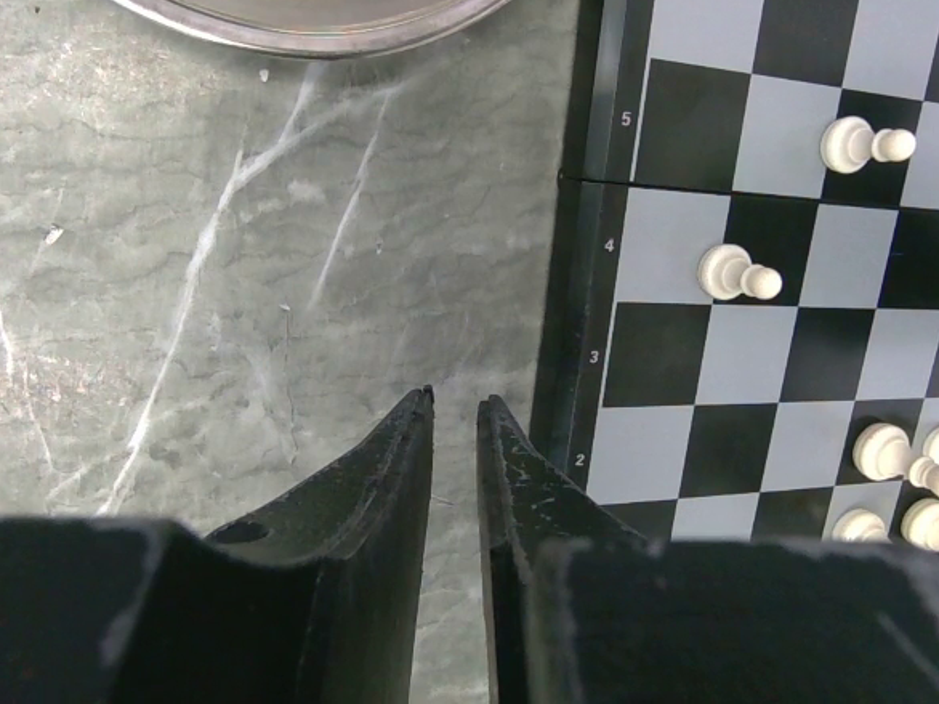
Which half of the picture (left or right) would you mask so that the white pawn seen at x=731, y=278 stays visible?
Answer: left
Scanning this image left to right, as in English, would you reach the white pawn after or before the centre?
Answer: after
